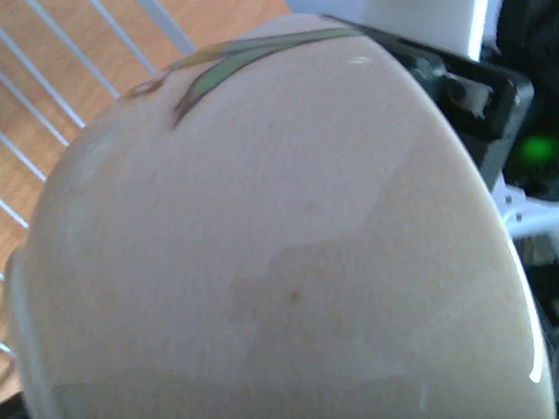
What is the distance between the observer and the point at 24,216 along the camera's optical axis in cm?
28.9

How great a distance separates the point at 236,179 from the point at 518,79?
0.130 metres

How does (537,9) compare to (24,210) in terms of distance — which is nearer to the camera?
(537,9)

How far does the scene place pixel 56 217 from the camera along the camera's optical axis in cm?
7.5

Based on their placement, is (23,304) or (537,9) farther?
(537,9)

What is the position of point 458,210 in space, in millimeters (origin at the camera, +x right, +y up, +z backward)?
(24, 0, -64)

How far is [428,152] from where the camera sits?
67 mm

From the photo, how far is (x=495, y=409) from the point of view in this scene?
0.058 metres

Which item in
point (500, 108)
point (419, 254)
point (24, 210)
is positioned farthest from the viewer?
point (24, 210)

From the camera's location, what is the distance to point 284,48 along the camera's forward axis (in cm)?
8.1

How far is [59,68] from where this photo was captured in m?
0.337

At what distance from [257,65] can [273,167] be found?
2.0 centimetres

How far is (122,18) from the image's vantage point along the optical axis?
39.6 cm

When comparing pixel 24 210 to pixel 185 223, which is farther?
pixel 24 210

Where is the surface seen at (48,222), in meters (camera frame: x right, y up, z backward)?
(-0.037, -0.002, -0.076)

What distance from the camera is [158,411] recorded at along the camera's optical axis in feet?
0.206

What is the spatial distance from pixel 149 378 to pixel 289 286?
23mm

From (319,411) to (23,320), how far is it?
4.6 cm

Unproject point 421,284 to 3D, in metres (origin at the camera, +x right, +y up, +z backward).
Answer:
(0.018, -0.010, -0.061)

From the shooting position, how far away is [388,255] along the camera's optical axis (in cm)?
6.3

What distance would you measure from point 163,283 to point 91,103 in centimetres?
32.1

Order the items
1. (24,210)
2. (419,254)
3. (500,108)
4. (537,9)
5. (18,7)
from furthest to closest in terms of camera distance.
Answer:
1. (18,7)
2. (24,210)
3. (537,9)
4. (500,108)
5. (419,254)

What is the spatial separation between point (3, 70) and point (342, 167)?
0.313 metres
